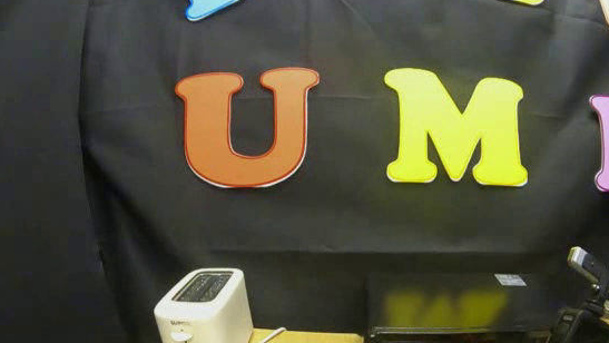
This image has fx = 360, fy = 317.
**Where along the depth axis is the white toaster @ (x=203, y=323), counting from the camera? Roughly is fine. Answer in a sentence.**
The camera is 0.47 meters from the white toaster @ (x=203, y=323).

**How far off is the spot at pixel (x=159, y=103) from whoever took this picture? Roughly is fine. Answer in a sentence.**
It's roughly 0.74 meters from the lens.

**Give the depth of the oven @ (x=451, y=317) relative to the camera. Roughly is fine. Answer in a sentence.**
That's 0.39 meters.

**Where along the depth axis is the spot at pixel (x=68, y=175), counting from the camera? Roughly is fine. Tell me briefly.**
0.64 meters or so.

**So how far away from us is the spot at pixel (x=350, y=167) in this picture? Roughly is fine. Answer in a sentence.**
Its depth is about 0.75 meters.

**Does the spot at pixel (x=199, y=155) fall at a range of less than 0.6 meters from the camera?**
No.

